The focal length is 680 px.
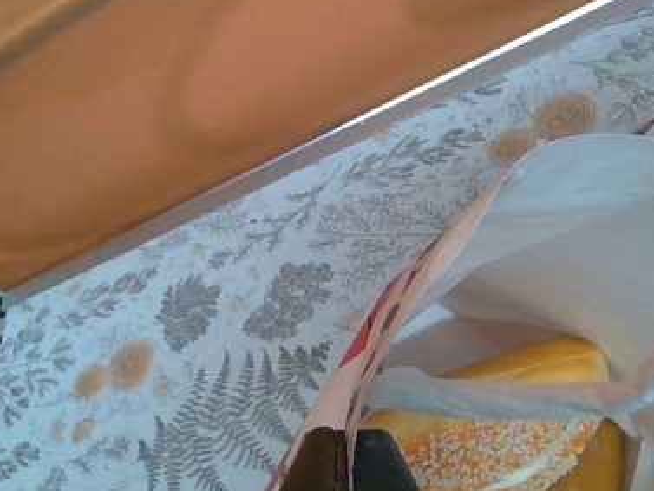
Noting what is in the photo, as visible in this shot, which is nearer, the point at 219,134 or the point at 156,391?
the point at 156,391

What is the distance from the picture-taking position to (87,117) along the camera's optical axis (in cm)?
52.4

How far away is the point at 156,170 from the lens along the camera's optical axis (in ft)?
1.895

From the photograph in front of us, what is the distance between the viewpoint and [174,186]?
595 millimetres

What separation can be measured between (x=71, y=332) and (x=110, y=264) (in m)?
0.064

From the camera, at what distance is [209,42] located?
0.488 m

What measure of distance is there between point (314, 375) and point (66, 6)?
296mm

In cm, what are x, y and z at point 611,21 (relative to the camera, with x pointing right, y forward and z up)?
(19.8, 46.3, 15.6)

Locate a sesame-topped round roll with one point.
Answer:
(507,458)

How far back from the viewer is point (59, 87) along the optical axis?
0.501m

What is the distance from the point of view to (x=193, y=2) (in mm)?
462

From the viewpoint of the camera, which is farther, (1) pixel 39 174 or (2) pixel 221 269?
(1) pixel 39 174

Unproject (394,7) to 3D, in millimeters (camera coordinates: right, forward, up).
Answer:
(49, 486, 173)

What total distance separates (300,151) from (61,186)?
0.209m

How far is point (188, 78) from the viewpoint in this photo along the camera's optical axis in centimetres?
51.1

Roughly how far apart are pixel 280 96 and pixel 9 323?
32.0 cm

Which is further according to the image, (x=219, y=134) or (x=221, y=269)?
(x=219, y=134)

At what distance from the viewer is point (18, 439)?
0.531m
